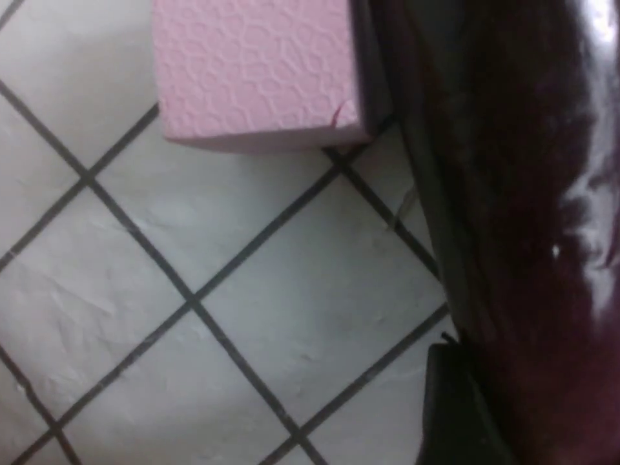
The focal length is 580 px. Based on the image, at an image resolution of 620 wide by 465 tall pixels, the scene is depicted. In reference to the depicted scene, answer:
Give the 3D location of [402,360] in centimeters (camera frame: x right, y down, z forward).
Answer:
(2.3, 3.2, 14.5)

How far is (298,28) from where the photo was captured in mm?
104

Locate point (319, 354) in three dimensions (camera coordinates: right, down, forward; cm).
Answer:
(0.2, 3.2, 15.1)

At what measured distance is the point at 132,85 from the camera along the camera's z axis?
16.0 centimetres

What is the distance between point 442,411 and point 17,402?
0.445ft

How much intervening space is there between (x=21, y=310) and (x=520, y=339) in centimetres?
14.2

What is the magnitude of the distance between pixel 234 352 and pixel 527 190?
97 millimetres

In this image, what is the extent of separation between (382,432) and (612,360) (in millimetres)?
72

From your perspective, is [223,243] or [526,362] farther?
[223,243]

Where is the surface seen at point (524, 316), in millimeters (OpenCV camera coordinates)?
(33, 13, 90)

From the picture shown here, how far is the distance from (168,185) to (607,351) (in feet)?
0.374

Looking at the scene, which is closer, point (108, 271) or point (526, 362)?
point (526, 362)

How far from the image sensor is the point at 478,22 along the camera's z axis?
0.079m

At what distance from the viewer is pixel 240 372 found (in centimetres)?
15.6

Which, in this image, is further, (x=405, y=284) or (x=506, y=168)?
(x=405, y=284)

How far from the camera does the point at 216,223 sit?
0.514 ft

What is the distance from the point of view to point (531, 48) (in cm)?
7.8

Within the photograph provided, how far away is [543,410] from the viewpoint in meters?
0.092

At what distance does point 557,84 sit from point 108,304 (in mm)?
131

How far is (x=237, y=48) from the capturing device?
0.352 feet

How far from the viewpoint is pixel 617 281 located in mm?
86
